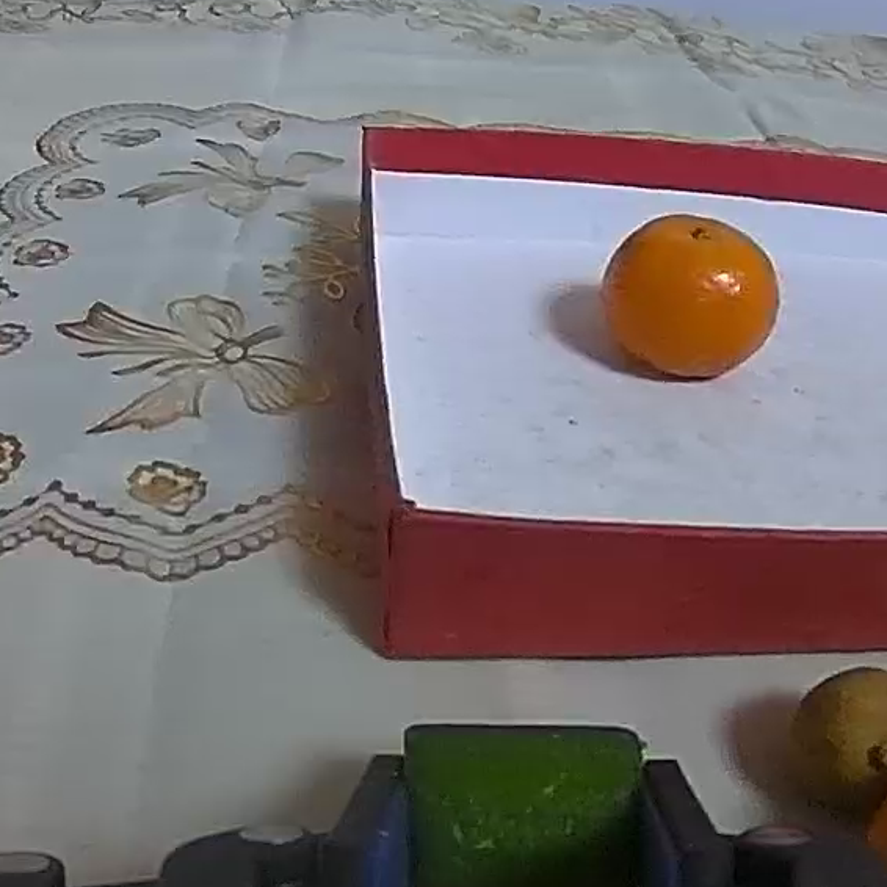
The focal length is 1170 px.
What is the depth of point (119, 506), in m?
0.235
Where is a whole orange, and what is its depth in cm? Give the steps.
Position in the image: (690, 295)
Edge pixels: (604, 296), (778, 296)
Span in pixels = 778 - 604 = 174 px
Physical span ≈ 4.4 cm
Depth = focal length × physical span / span in pixels = 1170 × 4.4 / 174 = 29.6 cm
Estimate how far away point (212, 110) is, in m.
0.432
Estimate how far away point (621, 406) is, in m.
0.285
